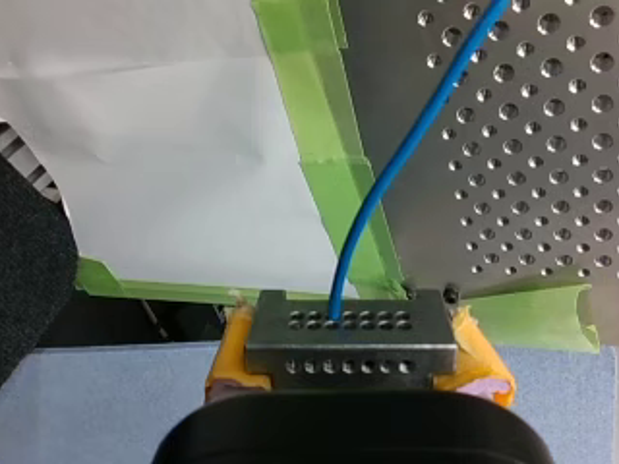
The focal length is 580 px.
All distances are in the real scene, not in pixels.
the point at (22, 426) / the point at (117, 22) distance:
46.3 cm
farther from lens, the point at (509, 358) or the point at (122, 33):
The point at (509, 358)
real distance the point at (509, 358) to the point at (200, 273):
25.0 cm
deeper object, the point at (200, 273) vs the point at (117, 22):
The point at (200, 273)
the point at (602, 188) depth value:
28.3 cm
the point at (610, 321) to the point at (122, 33) straight line:
33.1 cm
the point at (22, 426) farther than the point at (610, 321) by:
26.7 cm
